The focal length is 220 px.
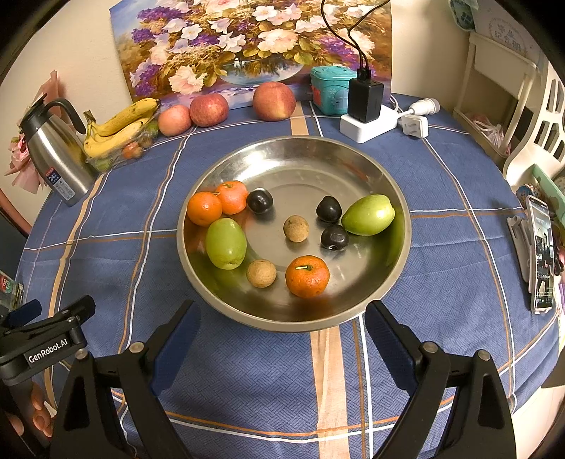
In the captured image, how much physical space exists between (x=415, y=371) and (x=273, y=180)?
0.247 m

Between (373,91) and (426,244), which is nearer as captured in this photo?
(426,244)

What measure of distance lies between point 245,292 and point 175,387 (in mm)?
119

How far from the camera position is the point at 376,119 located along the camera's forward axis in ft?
0.926

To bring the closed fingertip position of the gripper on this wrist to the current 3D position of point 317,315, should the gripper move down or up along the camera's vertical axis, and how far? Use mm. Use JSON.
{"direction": "down", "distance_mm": 20}

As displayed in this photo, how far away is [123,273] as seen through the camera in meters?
0.217

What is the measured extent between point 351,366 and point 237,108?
0.484 m

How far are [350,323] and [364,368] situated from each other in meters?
0.042

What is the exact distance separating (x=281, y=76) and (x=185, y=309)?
0.445 metres

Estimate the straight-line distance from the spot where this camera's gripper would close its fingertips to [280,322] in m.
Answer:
0.028

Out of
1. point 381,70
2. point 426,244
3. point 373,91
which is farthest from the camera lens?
point 381,70

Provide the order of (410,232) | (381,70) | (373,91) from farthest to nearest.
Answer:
(381,70) > (373,91) > (410,232)

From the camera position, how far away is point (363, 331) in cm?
16.5

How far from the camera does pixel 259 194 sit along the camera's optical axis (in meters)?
0.221

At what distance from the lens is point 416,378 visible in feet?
0.174

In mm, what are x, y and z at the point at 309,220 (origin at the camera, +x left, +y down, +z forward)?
(-30, -23, 229)

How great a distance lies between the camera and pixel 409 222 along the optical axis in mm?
179

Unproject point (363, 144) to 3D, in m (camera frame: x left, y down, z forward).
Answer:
(-0.125, -0.149, 0.292)

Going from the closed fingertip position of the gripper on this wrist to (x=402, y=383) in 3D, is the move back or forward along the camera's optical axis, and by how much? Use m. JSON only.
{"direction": "back", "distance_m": 0.069}

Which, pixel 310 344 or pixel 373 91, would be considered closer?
pixel 310 344

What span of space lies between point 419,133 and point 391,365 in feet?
1.185

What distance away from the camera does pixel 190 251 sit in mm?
192

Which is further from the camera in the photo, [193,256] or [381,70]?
[381,70]

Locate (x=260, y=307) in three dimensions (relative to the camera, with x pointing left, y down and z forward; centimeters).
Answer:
(1.8, 5.4, 17.3)

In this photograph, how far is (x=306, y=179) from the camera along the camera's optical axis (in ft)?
0.846

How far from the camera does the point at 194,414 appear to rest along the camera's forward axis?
13.6 centimetres

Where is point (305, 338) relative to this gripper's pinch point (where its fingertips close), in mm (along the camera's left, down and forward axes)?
(-19, 44, 39)
